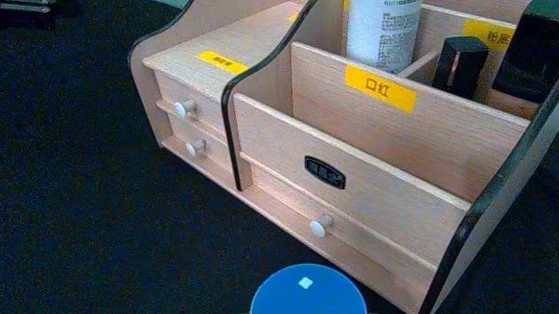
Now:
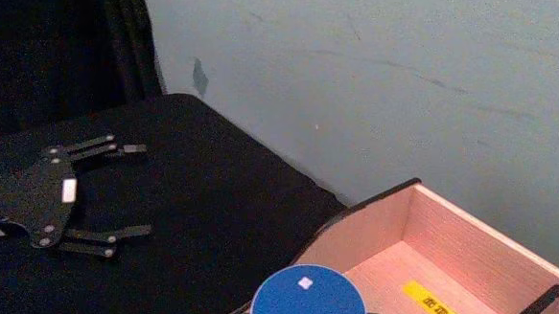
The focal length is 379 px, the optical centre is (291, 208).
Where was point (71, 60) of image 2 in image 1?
out of view
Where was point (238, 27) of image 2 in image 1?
out of view
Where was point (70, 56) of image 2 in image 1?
out of view
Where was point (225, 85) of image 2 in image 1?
out of view
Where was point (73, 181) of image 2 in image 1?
out of view
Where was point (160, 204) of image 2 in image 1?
[82, 50]
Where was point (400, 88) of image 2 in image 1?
out of view
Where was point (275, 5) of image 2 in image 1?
out of view
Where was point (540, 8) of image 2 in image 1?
out of view
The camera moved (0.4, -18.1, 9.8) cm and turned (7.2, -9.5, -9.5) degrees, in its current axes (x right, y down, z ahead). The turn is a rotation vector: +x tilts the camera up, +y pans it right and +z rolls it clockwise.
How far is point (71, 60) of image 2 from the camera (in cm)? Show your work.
In image 1: out of view, so can't triangulate
Estimated depth ≈ 76.1 cm
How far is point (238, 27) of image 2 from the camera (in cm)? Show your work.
In image 1: out of view, so can't triangulate
Estimated depth ≈ 52.3 cm
